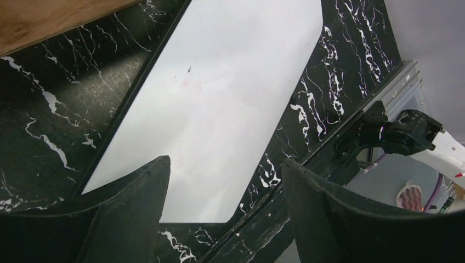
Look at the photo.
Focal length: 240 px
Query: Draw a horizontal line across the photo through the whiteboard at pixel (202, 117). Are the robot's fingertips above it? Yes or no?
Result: No
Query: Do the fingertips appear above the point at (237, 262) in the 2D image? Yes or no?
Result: Yes
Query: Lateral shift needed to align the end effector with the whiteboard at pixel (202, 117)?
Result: 2.4 cm to the left
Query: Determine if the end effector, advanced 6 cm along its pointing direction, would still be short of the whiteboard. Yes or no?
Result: Yes
